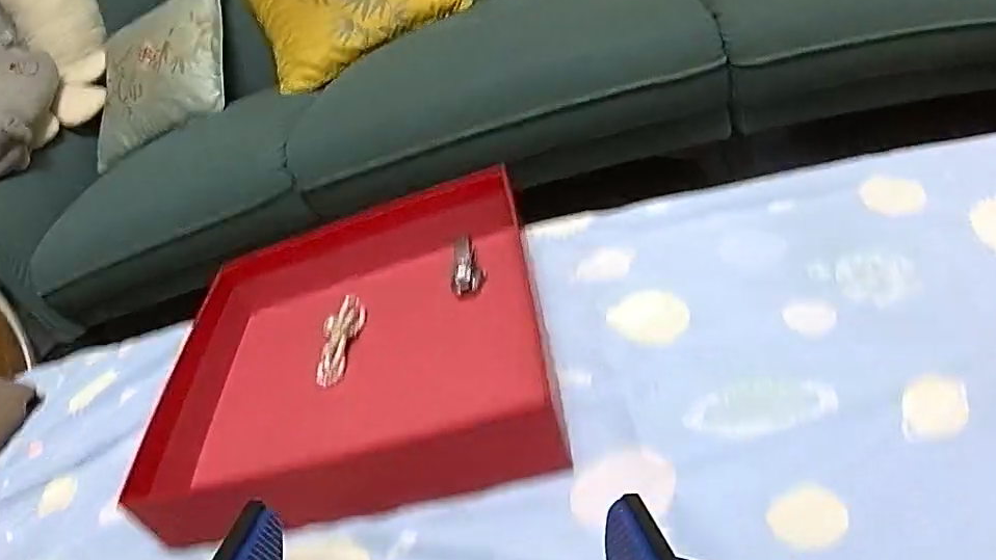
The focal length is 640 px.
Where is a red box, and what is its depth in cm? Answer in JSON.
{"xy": [252, 369], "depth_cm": 46.0}
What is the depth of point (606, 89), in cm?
84.4
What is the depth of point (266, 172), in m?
1.018
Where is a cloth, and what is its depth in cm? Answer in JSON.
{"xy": [962, 392], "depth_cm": 22.4}
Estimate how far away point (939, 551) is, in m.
0.182
